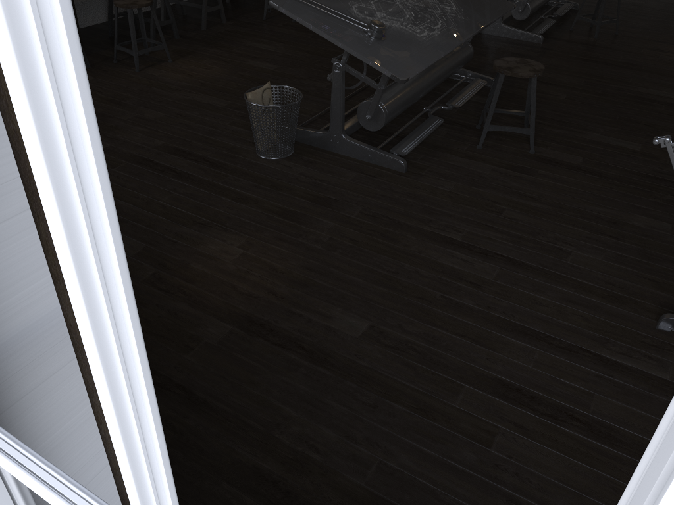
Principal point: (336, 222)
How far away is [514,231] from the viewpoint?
9.91 ft

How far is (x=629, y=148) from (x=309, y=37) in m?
3.25

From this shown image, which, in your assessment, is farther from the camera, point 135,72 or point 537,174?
point 135,72

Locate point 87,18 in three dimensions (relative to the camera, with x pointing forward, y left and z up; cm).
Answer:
(589, 252, 206)

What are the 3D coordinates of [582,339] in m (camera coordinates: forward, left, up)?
(2.38, -1.00, -0.48)

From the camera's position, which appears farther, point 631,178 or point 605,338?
point 631,178

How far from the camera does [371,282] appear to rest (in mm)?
2643

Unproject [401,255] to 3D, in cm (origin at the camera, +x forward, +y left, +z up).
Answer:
(282, -31, -16)

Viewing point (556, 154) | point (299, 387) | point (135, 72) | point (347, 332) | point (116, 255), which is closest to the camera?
point (116, 255)

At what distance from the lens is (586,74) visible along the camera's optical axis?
5123 millimetres

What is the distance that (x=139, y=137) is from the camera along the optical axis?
382cm

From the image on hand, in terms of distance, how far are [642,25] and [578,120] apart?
319cm

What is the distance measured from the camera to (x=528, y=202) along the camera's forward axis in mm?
3265

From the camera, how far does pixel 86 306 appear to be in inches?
11.9

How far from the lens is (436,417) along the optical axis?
6.66 ft

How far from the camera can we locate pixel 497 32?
604 cm

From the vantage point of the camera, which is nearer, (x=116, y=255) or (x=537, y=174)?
(x=116, y=255)

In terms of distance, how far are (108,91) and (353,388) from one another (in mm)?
3368

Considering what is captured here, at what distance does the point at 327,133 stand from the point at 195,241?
4.00 ft

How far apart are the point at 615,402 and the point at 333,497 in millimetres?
1090

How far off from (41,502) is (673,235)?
3.11 m

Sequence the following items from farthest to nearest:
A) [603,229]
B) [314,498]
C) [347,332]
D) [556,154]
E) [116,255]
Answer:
[556,154], [603,229], [347,332], [314,498], [116,255]

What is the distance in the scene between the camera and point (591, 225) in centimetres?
309
